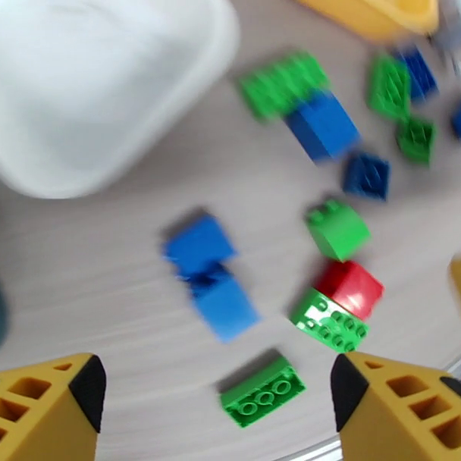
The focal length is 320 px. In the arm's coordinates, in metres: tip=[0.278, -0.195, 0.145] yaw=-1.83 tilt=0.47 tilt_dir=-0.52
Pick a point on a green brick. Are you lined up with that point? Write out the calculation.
Green brick: pixel (264, 393)
Spot straight below the gripper: (185, 290)
Error right in the image ≈ 0.058 m
Error up in the image ≈ -0.084 m
Image right, in the arm's axes = (cos(yaw), sin(yaw)) = (cos(-1.83), sin(-1.83)) = (-0.256, -0.967)
Image up, in the arm's axes = (-sin(yaw), cos(yaw)) = (0.967, -0.256)
Move = error right · image right + error up · image up = 0.058 · (-0.256, -0.967) + (-0.084) · (0.967, -0.256) = (-0.096, -0.035) m
Goal = tip + move = (0.278, -0.195) + (-0.096, -0.035) = (0.182, -0.230) m
Distance to move = √((-0.096)² + (-0.035)²) = 0.102 m
Lined up (within 0.02 m)? 0.102 ≥ 0.02, so no
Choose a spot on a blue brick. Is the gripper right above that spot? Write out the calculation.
Blue brick: pixel (327, 133)
Spot straight below the gripper: (185, 290)
Error right in the image ≈ 0.095 m
Error up in the image ≈ 0.108 m
Image right, in the arm's axes = (cos(yaw), sin(yaw)) = (cos(-1.83), sin(-1.83)) = (-0.256, -0.967)
Image up, in the arm's axes = (-sin(yaw), cos(yaw)) = (0.967, -0.256)
Move = error right · image right + error up · image up = 0.095 · (-0.256, -0.967) + 0.108 · (0.967, -0.256) = (0.080, -0.120) m
Goal = tip + move = (0.278, -0.195) + (0.080, -0.120) = (0.358, -0.315) m
Distance to move = √(0.080² + (-0.120)²) = 0.144 m
Lined up (within 0.02 m)? 0.144 ≥ 0.02, so no
